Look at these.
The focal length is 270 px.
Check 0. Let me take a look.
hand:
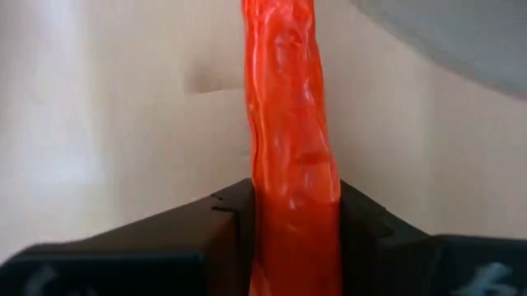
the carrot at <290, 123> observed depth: 3.3 inches.
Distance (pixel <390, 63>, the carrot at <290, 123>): 2.1 inches.
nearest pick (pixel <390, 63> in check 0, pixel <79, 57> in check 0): Pixel <390, 63> in check 0.
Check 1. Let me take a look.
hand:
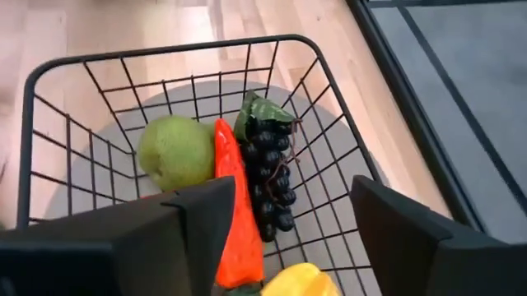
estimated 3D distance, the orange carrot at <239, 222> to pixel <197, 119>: 4.9 inches.
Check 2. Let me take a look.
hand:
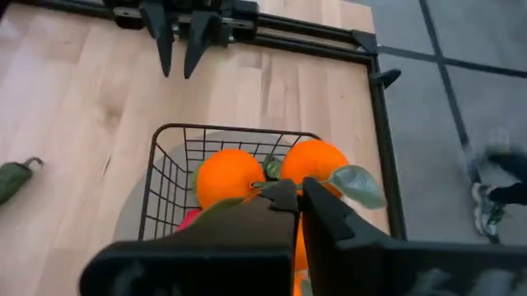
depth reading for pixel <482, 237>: 56.1 inches.
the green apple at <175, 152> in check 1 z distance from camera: 9.1 inches.
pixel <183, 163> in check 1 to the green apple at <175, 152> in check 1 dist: 0.5 inches.
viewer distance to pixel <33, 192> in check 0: 5.3 inches.
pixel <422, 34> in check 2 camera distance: 76.6 inches.
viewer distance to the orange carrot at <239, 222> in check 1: 8.5 inches.
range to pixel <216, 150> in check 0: 4.6 inches.
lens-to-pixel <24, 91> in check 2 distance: 16.8 inches.
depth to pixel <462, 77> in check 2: 73.3 inches.
